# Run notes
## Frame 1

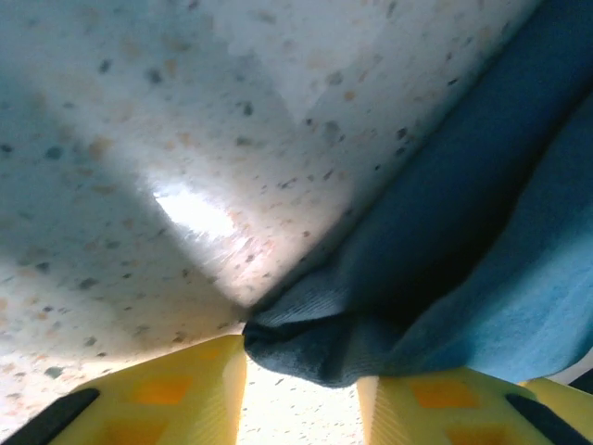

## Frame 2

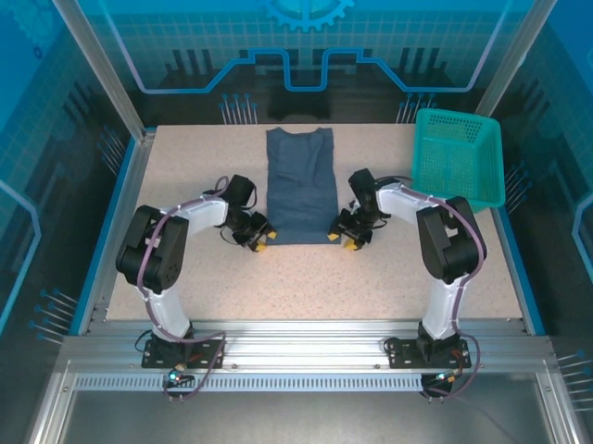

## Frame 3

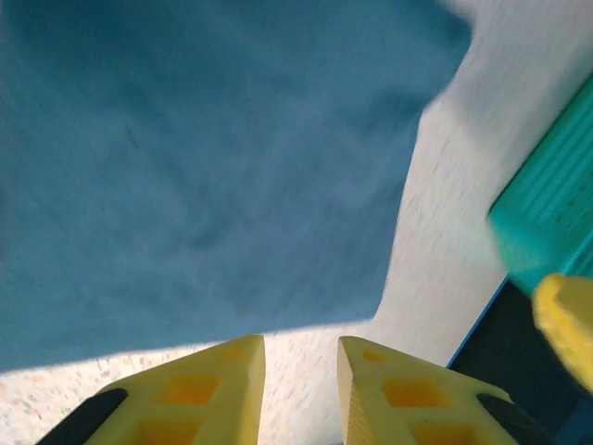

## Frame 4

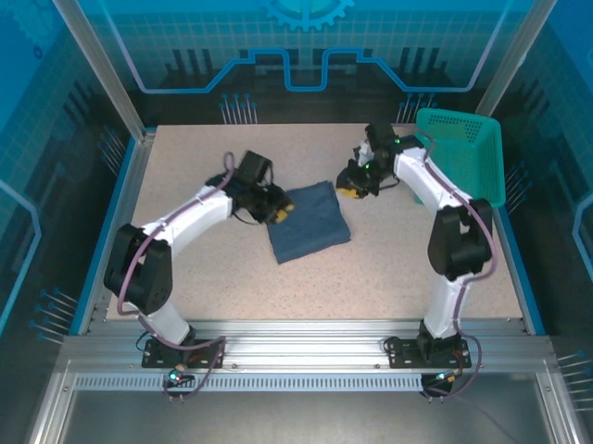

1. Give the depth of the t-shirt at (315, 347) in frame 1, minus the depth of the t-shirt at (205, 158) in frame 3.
-7cm.
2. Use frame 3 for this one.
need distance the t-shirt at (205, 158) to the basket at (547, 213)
39cm.
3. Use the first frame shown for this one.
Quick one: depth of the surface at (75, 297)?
7cm.
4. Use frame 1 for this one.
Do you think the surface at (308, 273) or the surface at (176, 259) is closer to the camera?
The surface at (176, 259).
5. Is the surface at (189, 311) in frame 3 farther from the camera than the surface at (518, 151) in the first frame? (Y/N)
Y.
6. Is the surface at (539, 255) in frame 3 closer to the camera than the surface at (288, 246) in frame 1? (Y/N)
N.
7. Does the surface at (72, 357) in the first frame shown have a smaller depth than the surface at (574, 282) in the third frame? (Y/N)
Y.
